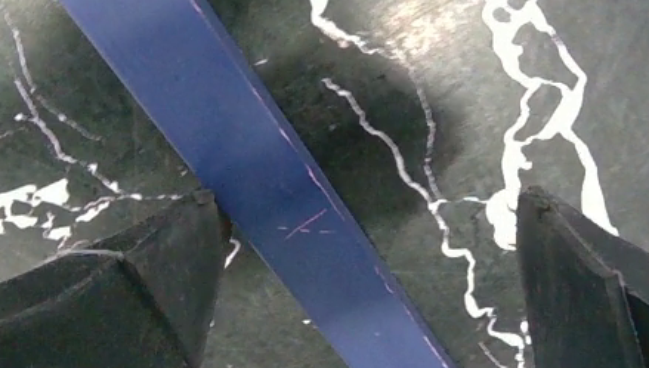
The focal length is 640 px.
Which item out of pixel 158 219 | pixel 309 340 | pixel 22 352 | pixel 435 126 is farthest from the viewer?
pixel 309 340

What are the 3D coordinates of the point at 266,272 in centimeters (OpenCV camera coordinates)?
(-1.5, 2.3, 17.7)

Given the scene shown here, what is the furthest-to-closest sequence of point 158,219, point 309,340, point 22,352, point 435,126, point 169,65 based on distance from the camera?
1. point 309,340
2. point 435,126
3. point 169,65
4. point 158,219
5. point 22,352

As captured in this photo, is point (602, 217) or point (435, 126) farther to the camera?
point (602, 217)

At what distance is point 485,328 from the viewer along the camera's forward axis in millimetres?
200

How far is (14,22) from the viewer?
0.141 metres

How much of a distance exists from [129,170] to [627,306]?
11.8 centimetres

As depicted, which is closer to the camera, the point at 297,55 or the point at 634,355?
the point at 634,355

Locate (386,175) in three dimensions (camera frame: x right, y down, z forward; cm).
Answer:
(1.7, -0.3, 17.1)

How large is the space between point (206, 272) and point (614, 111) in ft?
0.396

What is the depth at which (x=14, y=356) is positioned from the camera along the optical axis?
7.2 cm

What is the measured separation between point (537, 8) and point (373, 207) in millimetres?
69

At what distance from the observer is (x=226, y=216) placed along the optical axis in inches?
6.45

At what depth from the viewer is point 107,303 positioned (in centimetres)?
9.3

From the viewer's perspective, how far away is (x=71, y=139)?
153 millimetres

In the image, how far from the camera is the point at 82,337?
0.283ft

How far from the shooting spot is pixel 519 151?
17.6 cm

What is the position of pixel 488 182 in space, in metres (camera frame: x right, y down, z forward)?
(0.047, 0.000, 0.178)

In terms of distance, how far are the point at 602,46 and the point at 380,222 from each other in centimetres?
7.8

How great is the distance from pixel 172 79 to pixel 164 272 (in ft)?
0.170

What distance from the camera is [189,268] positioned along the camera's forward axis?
0.125 meters

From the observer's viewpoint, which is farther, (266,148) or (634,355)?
(266,148)

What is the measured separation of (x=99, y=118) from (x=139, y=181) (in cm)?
1.8
